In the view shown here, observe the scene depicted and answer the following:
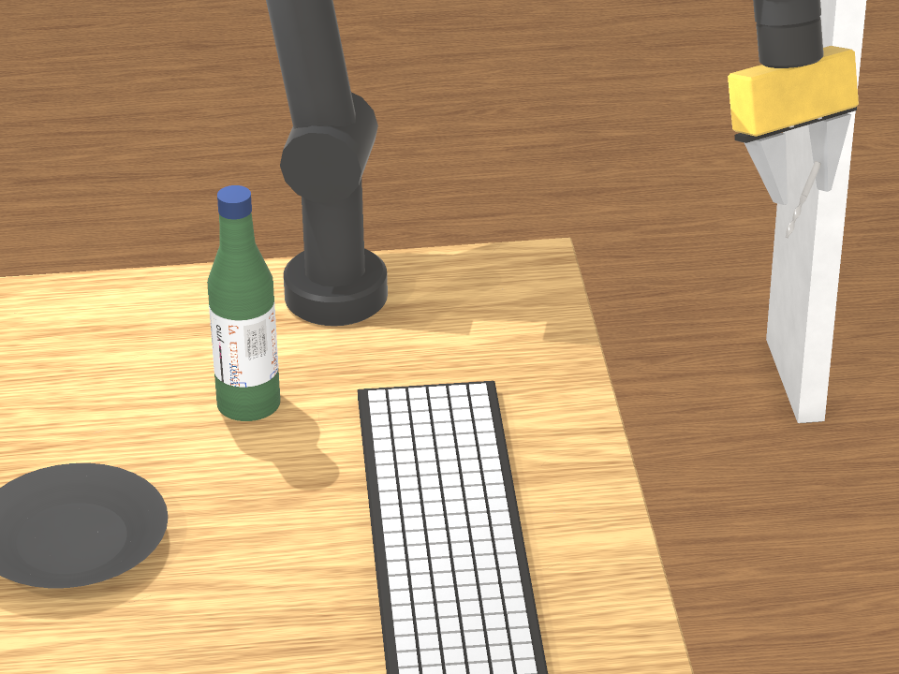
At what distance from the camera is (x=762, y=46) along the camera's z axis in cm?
224.5

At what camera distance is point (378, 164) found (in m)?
4.42

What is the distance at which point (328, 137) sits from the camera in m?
2.30

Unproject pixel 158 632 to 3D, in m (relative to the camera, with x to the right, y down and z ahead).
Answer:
(-0.243, 0.247, 2.060)

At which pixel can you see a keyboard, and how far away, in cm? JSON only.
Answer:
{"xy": [447, 533], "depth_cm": 214.0}

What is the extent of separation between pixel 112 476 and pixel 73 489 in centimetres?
3.7

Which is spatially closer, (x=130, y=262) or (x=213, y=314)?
(x=213, y=314)

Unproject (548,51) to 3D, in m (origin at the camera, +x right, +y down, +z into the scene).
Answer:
(0.191, -0.551, 4.755)

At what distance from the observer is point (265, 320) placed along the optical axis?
2242 millimetres

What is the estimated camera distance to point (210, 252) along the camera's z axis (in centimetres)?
419.3

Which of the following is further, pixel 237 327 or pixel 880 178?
pixel 880 178

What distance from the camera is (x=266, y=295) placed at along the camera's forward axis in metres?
2.23

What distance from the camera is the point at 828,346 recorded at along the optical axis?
3.70 m

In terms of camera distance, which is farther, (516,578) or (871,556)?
(871,556)

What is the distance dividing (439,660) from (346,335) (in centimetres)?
49.1

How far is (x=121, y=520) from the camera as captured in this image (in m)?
2.17

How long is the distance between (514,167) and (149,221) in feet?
2.17

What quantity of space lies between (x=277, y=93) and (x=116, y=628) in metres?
2.67
